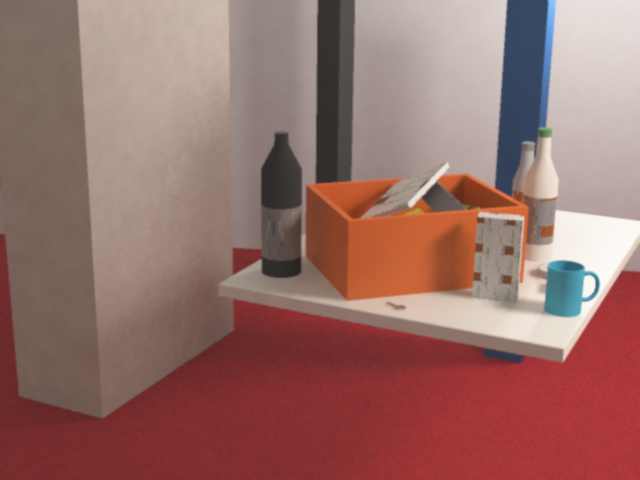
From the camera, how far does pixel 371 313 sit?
6.695 feet

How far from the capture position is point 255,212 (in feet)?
15.766

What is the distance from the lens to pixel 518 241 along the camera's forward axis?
2060 millimetres

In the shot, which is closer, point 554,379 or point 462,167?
point 554,379

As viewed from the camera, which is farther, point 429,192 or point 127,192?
point 127,192

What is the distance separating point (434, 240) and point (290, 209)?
31.3 cm

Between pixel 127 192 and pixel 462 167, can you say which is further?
pixel 462 167

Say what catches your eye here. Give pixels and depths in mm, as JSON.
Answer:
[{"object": "book", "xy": [406, 192], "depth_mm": 2203}]

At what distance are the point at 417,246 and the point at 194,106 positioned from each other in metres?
1.535

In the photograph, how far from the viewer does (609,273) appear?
2277mm

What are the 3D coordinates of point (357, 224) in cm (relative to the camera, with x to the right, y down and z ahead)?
(7.5, -3.1, 205.3)

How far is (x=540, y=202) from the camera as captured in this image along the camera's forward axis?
230.4cm

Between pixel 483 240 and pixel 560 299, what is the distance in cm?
19.3

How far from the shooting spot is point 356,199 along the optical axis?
2352 millimetres

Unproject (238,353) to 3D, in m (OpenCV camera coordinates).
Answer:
(-0.295, 0.410, 3.710)

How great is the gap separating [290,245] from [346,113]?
1.969 metres

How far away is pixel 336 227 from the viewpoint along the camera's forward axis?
212.6 centimetres

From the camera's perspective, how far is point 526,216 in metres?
2.165
